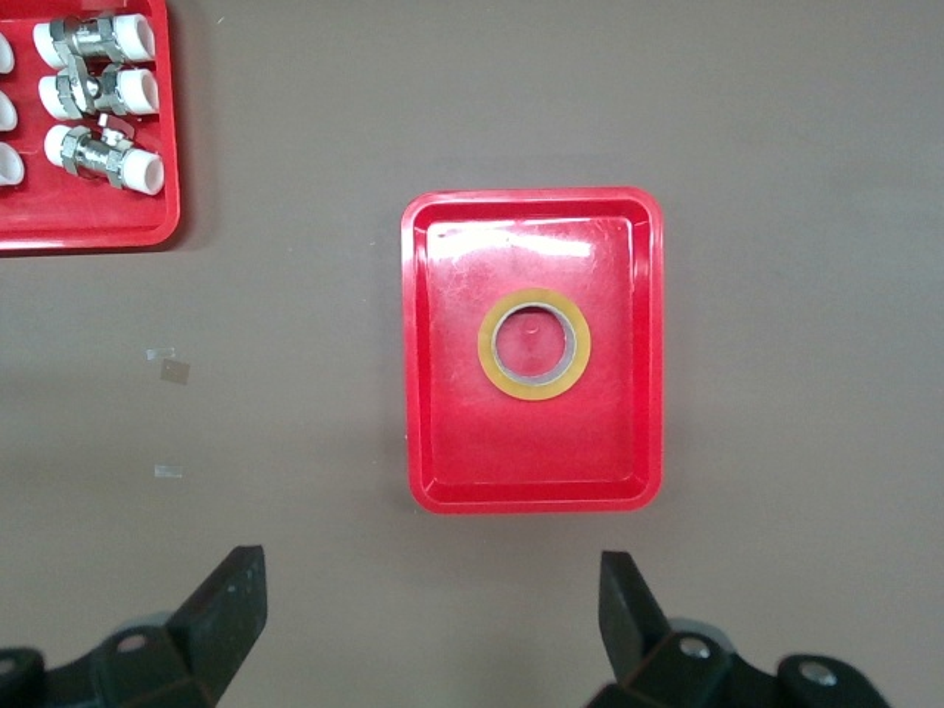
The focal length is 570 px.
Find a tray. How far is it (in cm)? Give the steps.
Location: (531, 201)
Endpoints: (530, 190), (537, 512)
Apparent size = sqrt((537 - 530)**2 + (512 - 190)**2) = 322 px
True size ~ 32.9 cm
Depth = focal length * true size / apparent size = 570 * 32.9 / 322 = 58.2 cm
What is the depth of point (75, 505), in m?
0.634
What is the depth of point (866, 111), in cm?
58.6
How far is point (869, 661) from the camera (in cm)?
63.5
